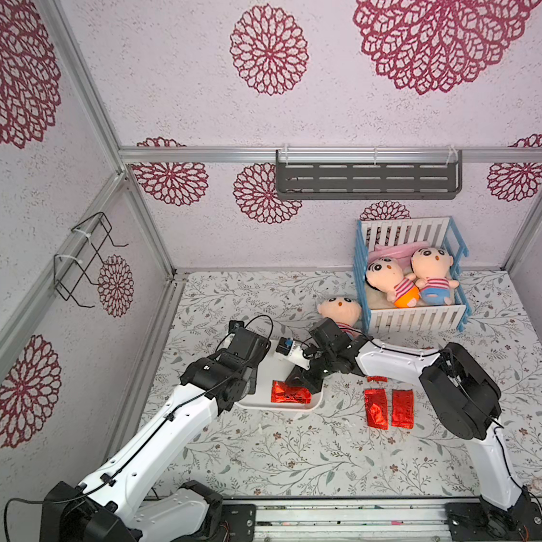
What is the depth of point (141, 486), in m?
0.42
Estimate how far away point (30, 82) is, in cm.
68.4
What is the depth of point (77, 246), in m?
0.77
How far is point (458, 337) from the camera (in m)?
1.07
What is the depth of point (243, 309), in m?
1.14
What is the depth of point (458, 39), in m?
0.77
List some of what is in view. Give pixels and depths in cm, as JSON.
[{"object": "plush doll blue pants crib", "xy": [433, 264], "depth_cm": 102.7}, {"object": "pink pillow in crib", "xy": [401, 252], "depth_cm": 113.6}, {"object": "plush doll orange pants", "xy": [384, 274], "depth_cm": 104.1}]
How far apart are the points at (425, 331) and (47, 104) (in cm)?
105.8
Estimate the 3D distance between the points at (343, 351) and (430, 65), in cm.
67.3
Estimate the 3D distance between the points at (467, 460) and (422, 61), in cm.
92.5
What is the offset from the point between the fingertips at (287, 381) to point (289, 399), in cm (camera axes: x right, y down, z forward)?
0.7, 4.0, -1.8
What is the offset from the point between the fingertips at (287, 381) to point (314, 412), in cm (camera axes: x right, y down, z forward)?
7.1, 7.6, -1.2
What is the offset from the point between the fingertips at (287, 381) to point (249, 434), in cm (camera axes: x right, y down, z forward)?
-8.8, 12.1, -4.1
